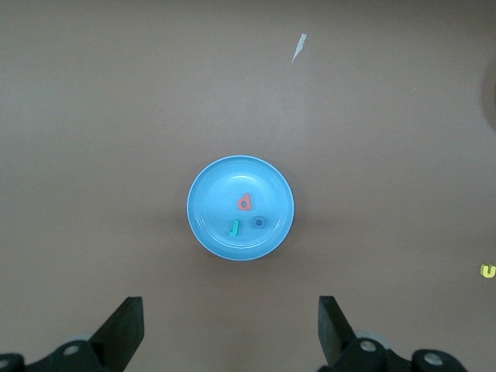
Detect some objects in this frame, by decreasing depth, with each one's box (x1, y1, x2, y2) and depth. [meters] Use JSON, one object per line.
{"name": "blue plate", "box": [187, 156, 294, 260], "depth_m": 0.576}
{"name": "red letter d", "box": [237, 193, 252, 211], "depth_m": 0.574}

